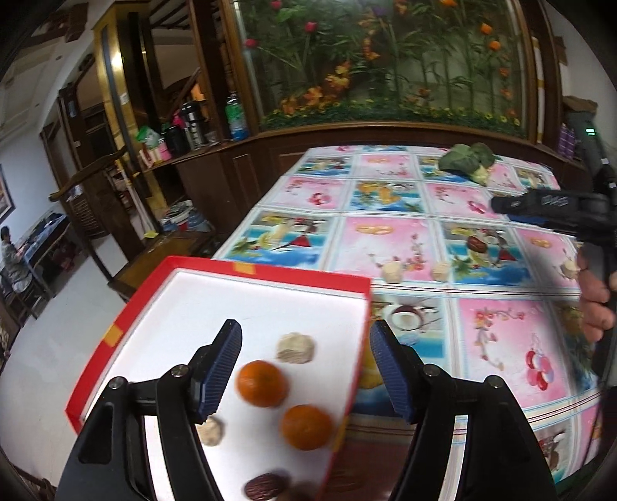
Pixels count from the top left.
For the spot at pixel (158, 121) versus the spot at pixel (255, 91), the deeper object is the spot at pixel (158, 121).
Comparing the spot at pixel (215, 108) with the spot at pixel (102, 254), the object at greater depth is the spot at pixel (102, 254).
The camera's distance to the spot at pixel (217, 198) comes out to 1.53 meters.
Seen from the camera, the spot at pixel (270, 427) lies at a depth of 0.14 meters.
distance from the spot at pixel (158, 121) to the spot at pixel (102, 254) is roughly 1.93 meters
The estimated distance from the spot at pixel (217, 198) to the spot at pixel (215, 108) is 0.63 meters.
